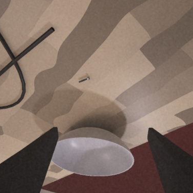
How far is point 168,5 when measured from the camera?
0.160 metres

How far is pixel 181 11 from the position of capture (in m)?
0.162

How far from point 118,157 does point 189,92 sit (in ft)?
0.738

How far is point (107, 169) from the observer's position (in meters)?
0.378

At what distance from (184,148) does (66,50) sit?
2.449 metres

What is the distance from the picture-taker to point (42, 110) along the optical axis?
0.306m

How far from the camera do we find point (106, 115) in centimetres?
29.8

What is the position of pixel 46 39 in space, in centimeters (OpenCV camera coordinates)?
(-6.7, -7.7, 20.1)

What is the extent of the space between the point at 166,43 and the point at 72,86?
0.516 feet

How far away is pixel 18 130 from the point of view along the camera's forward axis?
1.207 feet

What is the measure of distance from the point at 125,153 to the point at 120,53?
23.7 centimetres

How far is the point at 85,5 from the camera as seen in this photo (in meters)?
0.169

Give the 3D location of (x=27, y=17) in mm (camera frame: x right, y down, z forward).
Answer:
(-85, -97, 184)

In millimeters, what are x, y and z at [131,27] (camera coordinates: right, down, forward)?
(43, -85, 179)

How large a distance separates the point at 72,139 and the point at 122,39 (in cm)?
26.5

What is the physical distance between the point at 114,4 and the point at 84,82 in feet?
0.393

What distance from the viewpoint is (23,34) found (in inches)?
7.86

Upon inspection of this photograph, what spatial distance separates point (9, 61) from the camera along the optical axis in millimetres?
231
